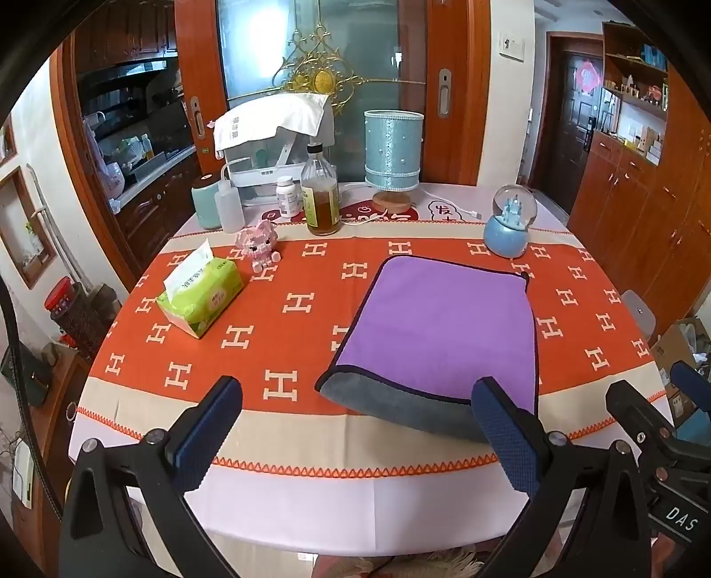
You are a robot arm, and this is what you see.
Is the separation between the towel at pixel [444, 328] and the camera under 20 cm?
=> nope
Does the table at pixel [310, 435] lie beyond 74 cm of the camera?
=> nope
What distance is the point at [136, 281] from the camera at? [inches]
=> roughly 43.8 in
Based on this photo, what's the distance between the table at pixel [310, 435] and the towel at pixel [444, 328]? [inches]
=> roughly 9.6 in
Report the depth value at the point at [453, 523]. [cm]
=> roughly 21.2 cm
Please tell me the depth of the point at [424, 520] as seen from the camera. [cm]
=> roughly 21.9 cm
